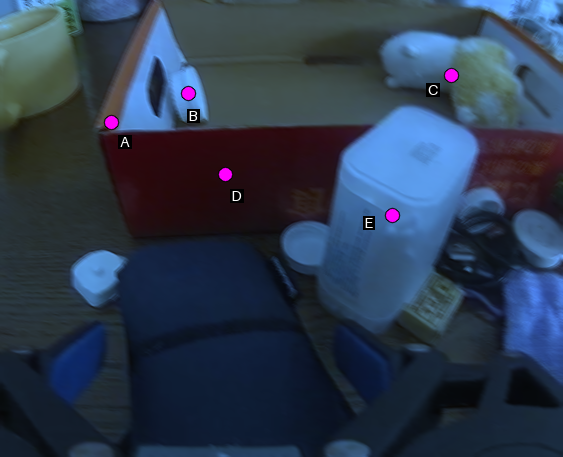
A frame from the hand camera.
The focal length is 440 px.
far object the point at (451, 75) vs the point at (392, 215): the point at (451, 75)
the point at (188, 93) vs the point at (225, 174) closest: the point at (225, 174)
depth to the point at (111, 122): 0.19 m
